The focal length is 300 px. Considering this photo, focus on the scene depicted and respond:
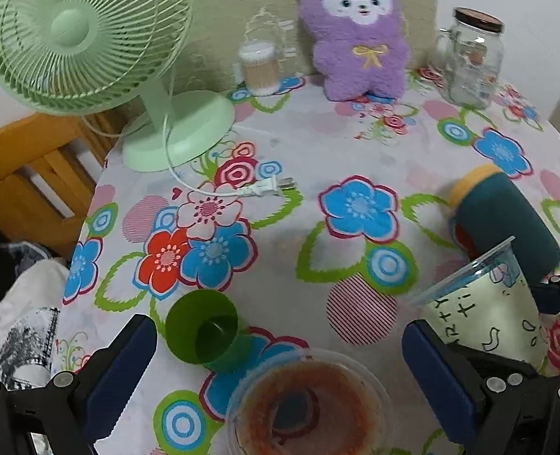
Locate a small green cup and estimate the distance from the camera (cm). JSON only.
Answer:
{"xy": [204, 330], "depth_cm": 22.3}

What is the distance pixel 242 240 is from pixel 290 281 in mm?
61

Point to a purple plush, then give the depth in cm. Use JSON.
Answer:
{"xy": [359, 32], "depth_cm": 30.2}

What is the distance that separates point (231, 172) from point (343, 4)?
0.854ft

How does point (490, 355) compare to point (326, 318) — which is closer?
point (490, 355)

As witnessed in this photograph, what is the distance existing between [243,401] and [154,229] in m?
0.219

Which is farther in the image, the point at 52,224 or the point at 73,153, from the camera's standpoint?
the point at 52,224

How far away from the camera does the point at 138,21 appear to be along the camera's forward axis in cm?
18.2

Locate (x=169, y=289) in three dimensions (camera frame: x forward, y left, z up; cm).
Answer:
(24.9, 10.0, -5.5)

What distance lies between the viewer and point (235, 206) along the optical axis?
0.965 ft

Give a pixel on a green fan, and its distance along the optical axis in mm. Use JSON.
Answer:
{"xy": [91, 37], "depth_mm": 170}

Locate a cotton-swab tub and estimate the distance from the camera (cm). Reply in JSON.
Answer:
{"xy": [259, 68], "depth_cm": 38.1}

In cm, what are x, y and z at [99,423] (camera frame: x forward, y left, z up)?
(5.9, 5.1, -5.6)

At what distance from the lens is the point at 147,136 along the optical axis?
36.6 cm

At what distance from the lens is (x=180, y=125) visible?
0.366 m

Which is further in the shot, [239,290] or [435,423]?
[239,290]

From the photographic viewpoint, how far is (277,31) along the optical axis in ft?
1.250

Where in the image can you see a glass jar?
(472, 56)

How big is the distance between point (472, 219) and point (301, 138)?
0.697 feet

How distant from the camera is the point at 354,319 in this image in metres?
0.210

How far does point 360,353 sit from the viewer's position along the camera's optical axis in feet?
0.637

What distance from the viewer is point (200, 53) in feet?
1.291
